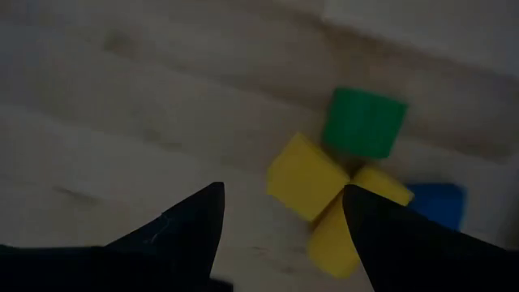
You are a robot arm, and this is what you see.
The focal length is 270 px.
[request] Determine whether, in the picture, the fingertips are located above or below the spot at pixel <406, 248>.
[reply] above
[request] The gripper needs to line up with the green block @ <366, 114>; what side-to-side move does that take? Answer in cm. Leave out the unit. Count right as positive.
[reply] 4.3
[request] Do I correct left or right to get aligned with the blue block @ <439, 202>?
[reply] right
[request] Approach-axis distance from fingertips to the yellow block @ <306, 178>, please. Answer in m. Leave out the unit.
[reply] 0.020
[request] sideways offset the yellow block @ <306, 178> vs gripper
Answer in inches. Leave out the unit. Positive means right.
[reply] 0.4
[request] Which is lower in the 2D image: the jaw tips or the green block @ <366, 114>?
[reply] the jaw tips
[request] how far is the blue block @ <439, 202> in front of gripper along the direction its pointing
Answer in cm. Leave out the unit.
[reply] 3.0
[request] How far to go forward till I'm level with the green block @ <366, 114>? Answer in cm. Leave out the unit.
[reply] 3.7
